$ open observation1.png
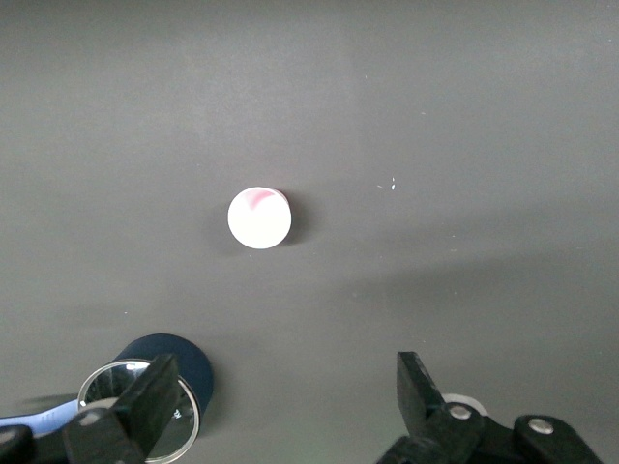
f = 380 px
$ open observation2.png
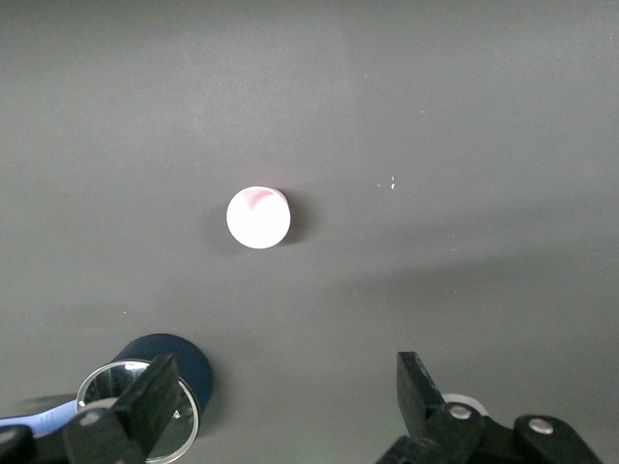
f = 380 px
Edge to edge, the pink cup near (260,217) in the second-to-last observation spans 3.0 in.
